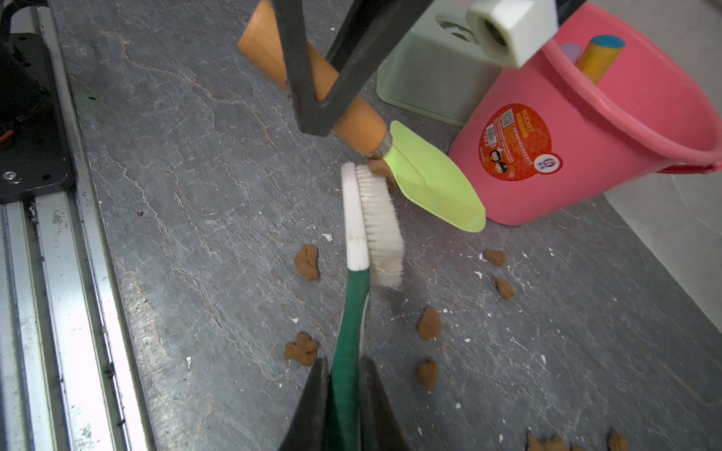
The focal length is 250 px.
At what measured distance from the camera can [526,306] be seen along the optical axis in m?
0.321

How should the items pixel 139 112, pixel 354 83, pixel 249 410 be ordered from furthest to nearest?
pixel 139 112, pixel 249 410, pixel 354 83

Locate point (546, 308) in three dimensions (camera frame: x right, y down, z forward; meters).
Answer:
(0.260, 0.101, 0.329)

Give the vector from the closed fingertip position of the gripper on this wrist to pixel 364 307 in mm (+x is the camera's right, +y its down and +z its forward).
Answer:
(6, -20, 4)

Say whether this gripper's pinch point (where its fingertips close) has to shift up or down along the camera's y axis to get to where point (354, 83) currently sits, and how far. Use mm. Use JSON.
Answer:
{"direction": "up", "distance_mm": 109}

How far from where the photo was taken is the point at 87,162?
0.828 ft

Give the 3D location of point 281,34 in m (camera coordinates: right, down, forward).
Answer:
(-0.025, -0.067, 0.095)

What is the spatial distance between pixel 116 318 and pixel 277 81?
22.8 cm

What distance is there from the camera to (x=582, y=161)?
0.239 m

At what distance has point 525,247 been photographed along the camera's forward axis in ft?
1.189

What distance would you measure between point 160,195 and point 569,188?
1.407ft

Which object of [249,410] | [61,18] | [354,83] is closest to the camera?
[354,83]

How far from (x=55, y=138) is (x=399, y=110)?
0.412 meters

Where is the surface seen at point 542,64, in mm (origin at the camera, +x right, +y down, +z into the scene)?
(177, -137, 229)

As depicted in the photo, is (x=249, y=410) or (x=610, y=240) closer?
(x=249, y=410)

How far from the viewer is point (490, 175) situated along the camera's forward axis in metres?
0.312

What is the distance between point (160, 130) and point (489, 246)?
0.430 metres

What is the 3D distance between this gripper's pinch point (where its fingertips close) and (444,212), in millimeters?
104

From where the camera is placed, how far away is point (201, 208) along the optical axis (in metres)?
0.263

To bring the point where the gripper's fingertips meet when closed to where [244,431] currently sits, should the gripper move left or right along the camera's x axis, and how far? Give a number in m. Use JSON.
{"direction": "left", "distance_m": 0.083}

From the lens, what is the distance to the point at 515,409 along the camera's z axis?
10.44 inches

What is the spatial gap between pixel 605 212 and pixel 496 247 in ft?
0.909

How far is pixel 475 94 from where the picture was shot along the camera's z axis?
38.2cm

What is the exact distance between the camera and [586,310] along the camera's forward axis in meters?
0.345

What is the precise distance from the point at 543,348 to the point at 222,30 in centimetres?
59.6

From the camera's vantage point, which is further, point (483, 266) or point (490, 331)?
point (483, 266)

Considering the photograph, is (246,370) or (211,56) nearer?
(246,370)
